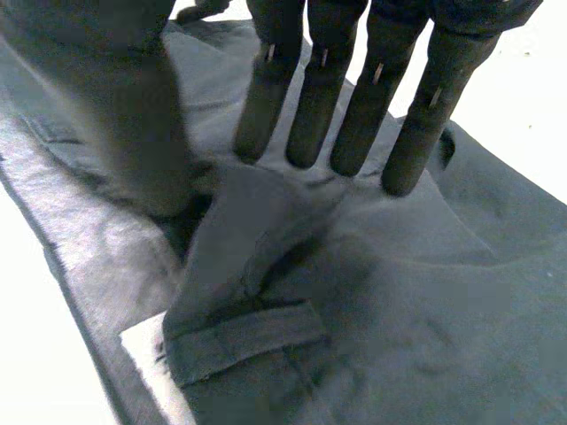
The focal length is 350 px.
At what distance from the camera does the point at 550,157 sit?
1.883ft

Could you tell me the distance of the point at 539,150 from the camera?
0.58 meters

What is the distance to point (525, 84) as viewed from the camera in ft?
1.88

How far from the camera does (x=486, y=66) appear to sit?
601 mm

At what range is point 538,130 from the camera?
22.69 inches

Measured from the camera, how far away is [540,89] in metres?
0.56

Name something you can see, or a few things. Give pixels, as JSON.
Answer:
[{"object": "dark garment", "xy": [425, 292]}]

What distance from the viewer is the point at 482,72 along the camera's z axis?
606 millimetres

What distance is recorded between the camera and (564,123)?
55.4 cm

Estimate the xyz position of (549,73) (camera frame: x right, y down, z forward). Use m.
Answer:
(0.430, -0.217, 0.552)
